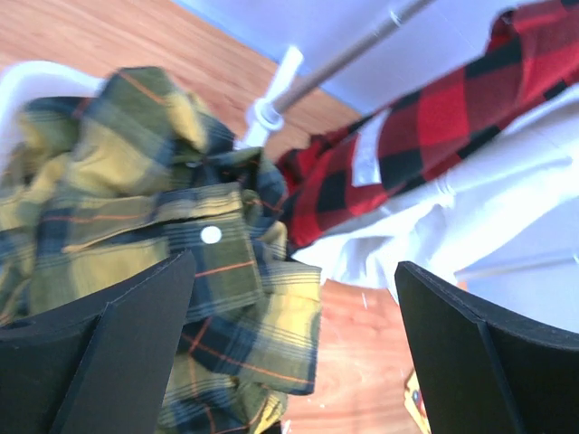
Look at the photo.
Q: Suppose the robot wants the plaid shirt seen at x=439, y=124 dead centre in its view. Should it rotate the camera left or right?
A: right
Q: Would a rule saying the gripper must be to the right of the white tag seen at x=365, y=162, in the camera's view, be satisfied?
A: no
